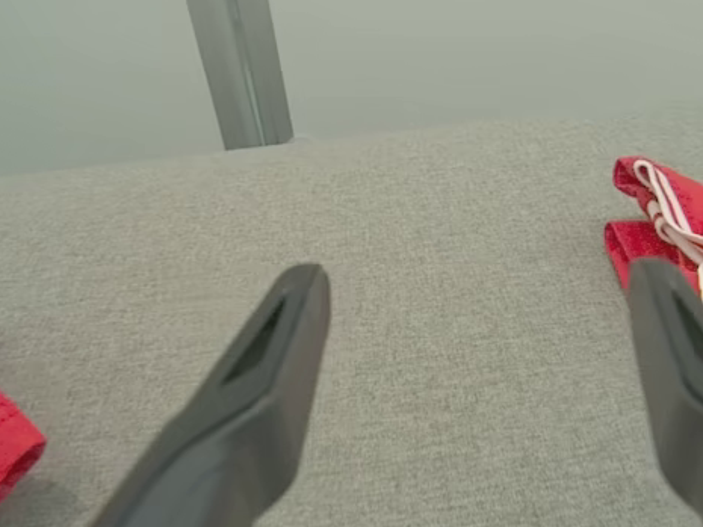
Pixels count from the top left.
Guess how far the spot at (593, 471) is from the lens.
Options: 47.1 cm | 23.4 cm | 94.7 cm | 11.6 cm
23.4 cm
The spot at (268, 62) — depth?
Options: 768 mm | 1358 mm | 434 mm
768 mm
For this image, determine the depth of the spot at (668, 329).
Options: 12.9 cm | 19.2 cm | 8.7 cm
8.7 cm
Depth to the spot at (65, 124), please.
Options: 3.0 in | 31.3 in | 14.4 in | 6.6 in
31.3 in
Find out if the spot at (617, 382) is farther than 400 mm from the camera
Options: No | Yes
No
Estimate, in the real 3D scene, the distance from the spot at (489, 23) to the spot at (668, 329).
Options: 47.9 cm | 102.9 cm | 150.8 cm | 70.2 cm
70.2 cm
